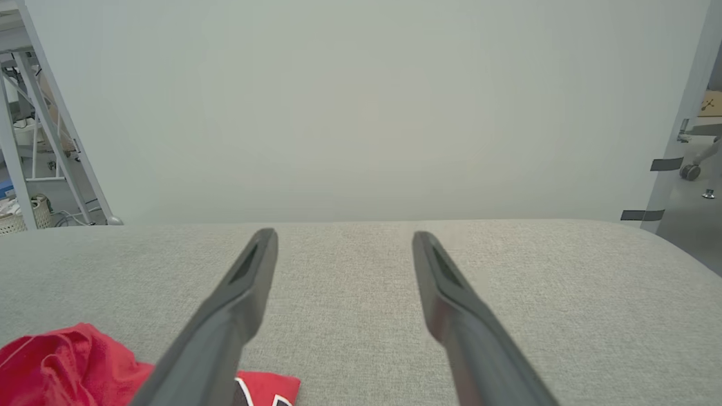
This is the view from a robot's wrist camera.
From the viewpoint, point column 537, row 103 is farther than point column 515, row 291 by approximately 24 centimeters.
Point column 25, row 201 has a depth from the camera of 109 centimeters.
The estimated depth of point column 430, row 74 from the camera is 58 centimeters.
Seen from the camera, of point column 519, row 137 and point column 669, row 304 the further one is point column 519, row 137.
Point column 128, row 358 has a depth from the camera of 22 centimeters.
